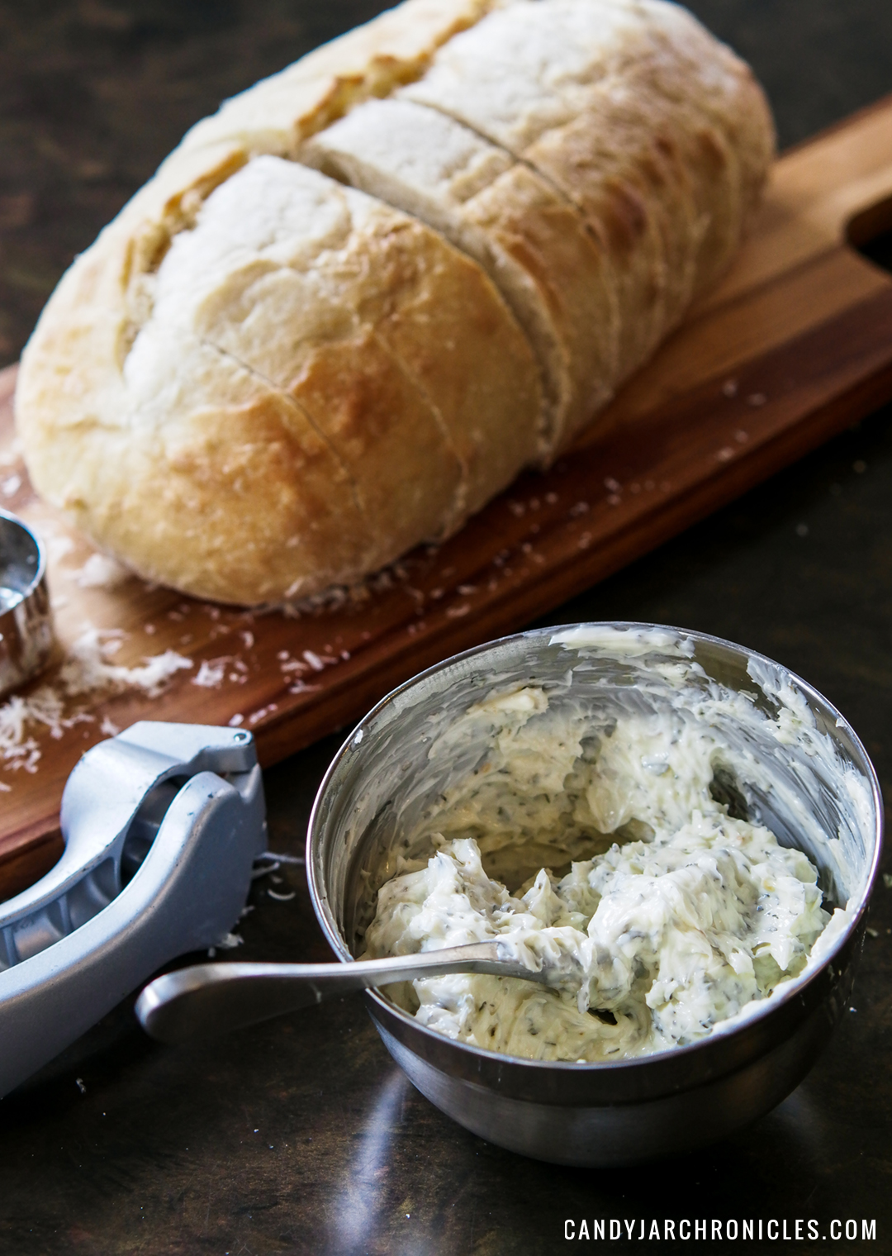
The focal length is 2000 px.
1. Out of the herb butter spread and the metal spoon, which one is the farther away? Format: JSON
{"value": "herb butter spread"}
2. Not the pixel distance, the real one: how far is the metal spoon at (294,986) from the herb butter spread at (595,881)? In mm, please. A rough figure will do. Format: JSON
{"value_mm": 117}
3. Given 500 mm, is the surface at (336,518) nearer the camera than that? Format: JSON
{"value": false}
4. How far are the surface at (87,472) and the surface at (230,649) from each other? In mm, please. A rough figure will do. Format: JSON
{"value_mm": 80}
5. Q: distance between the surface at (336,518) and the surface at (320,200)? In mm, please. A rough figure will do. Format: JSON
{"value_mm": 116}
6. Guess how far the surface at (320,200) is from the lens. In mm, please. A rough figure will do. Format: JSON
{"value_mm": 714}
